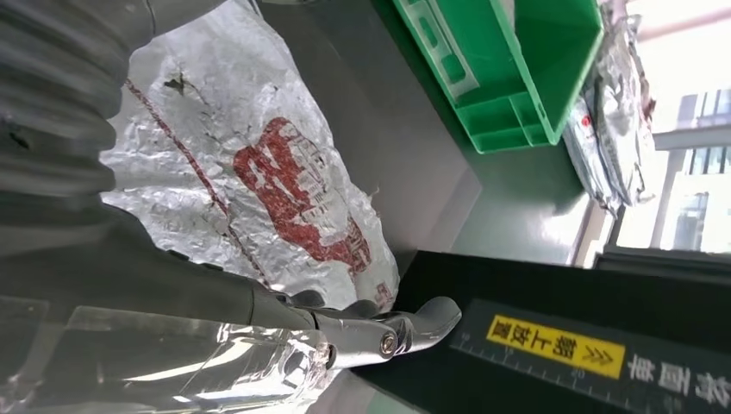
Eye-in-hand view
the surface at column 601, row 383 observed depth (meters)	0.23
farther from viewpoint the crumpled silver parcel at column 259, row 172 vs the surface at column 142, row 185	crumpled silver parcel at column 259, row 172
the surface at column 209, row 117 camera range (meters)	0.26
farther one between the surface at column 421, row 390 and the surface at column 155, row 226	surface at column 421, row 390
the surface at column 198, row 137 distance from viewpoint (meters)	0.25
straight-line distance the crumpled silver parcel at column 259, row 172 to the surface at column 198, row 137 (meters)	0.05
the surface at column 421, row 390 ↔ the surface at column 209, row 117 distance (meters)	0.26
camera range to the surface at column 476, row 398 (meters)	0.27
